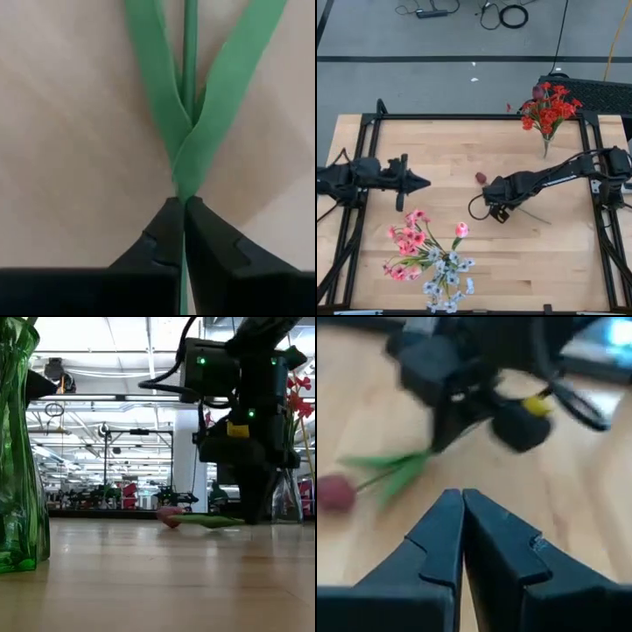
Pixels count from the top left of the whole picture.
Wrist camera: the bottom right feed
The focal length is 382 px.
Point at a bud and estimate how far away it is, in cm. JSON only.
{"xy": [329, 492], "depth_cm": 34.5}
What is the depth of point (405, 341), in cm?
38.7
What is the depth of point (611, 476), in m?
0.467
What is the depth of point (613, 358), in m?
0.726
